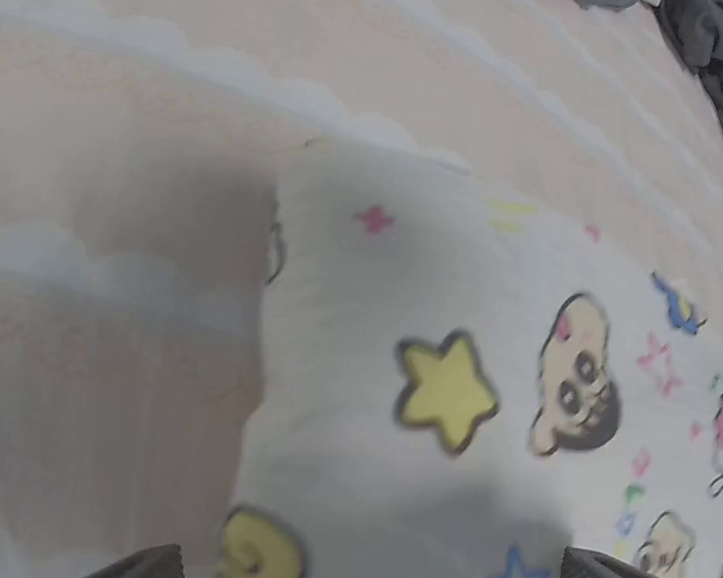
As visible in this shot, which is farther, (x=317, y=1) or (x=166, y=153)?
(x=317, y=1)

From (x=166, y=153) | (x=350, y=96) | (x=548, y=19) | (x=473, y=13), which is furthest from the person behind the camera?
(x=548, y=19)

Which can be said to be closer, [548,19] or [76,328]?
[76,328]

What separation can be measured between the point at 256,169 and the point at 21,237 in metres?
0.065

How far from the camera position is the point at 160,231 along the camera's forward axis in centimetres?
9.9

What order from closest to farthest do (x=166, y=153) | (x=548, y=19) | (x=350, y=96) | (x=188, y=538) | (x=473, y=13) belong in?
(x=188, y=538), (x=166, y=153), (x=350, y=96), (x=473, y=13), (x=548, y=19)

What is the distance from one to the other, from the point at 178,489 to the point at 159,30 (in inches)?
5.39

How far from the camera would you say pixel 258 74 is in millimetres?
126

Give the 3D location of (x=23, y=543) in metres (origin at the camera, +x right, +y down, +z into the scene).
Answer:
(-0.076, 0.052, 0.062)

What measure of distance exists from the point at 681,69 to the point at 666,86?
0.097 meters

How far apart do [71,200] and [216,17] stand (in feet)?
0.267

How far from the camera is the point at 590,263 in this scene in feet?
0.377

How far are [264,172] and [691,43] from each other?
490 mm

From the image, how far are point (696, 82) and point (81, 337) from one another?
1.956 ft

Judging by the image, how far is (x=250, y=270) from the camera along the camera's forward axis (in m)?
0.108

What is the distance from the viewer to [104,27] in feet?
0.346

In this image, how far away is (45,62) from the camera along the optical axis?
3.68 inches

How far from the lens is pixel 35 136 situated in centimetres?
8.9

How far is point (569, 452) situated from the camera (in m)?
0.091

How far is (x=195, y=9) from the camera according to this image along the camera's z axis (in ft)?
0.403

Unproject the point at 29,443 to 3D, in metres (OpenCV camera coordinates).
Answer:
(-0.078, 0.033, 0.074)

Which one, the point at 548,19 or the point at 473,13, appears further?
the point at 548,19

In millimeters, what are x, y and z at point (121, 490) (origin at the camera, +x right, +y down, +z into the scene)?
(-58, 46, 80)
